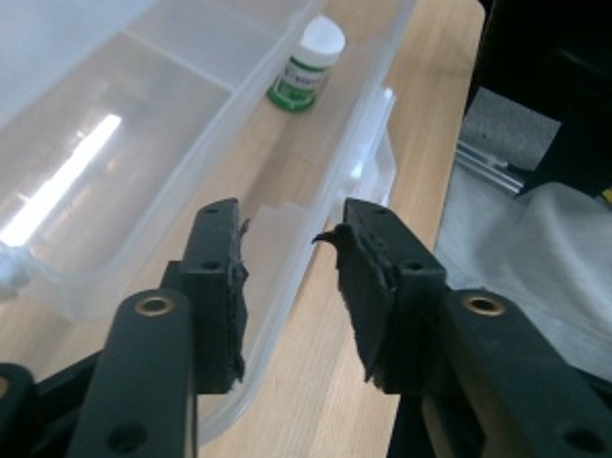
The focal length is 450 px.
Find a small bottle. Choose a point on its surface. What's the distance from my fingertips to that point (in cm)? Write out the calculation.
Where the fingertips would meet: at (278, 227), depth ≈ 10.8 cm
Small bottle: at (292, 91), depth ≈ 31.9 cm
Ahead = object depth − fingertip depth = 31.9 − 10.8 = 21.1 cm
Right of the fingertips ≈ 1.9 cm
Down from the fingertips ≈ -10.7 cm
Straight-line distance = √(ahead² + right² + down²) = √(21.1² + 1.9² + (-10.7)²) = 23.7 cm
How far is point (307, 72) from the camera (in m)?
0.305
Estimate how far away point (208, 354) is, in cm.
8.3
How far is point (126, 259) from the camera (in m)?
0.246
